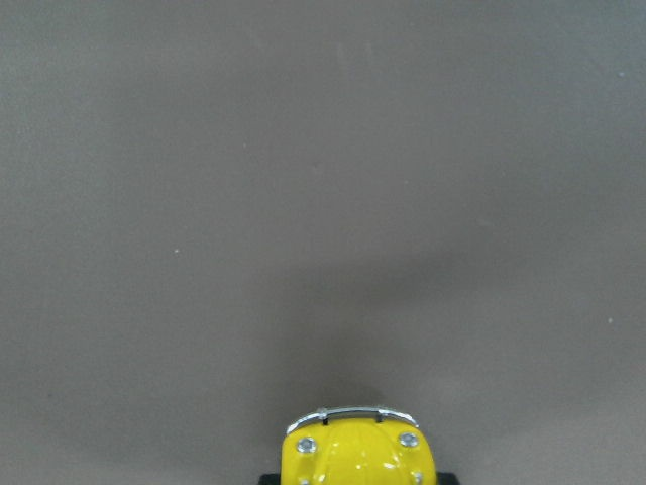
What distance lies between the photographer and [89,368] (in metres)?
0.164

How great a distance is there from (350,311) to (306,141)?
6.9 centimetres

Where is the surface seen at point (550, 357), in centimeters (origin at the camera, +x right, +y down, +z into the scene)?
(8.6, 4.2, 17.6)

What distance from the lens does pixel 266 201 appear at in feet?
0.589

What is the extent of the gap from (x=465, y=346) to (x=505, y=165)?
0.074 m

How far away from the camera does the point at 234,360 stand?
0.168 metres

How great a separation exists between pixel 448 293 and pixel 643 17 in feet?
0.511

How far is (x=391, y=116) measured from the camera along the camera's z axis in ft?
0.623

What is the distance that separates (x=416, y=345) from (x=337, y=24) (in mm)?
134

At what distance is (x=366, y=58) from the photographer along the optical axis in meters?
0.194

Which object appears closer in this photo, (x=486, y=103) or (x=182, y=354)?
(x=182, y=354)

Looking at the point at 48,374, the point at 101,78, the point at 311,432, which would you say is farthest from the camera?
the point at 101,78

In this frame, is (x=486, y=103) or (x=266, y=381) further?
(x=486, y=103)

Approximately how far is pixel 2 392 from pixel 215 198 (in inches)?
3.90

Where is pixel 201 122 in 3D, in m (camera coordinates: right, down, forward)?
(-0.048, -0.048, 0.184)

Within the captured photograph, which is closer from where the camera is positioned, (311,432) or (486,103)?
(311,432)

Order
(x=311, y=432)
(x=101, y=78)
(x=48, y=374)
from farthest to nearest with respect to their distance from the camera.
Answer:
(x=101, y=78), (x=48, y=374), (x=311, y=432)

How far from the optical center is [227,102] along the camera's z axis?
0.611 feet

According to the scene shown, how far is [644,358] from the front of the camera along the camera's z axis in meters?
0.178

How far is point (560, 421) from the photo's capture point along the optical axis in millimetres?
172

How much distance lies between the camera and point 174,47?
189mm

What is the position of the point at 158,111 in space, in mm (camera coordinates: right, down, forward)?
(-64, -52, 183)

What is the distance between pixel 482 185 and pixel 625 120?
70 millimetres
